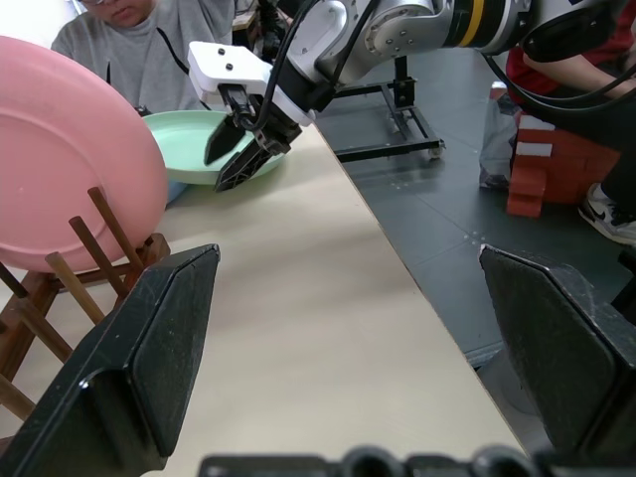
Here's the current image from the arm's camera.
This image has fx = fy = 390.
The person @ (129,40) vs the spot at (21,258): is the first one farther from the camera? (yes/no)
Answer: yes
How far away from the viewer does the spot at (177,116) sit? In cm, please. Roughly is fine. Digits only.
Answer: 54
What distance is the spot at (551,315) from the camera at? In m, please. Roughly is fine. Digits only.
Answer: 0.07
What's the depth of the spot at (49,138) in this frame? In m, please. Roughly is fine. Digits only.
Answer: 0.27
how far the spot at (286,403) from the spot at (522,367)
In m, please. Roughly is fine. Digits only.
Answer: 0.18
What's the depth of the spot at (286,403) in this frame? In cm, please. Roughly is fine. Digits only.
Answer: 24
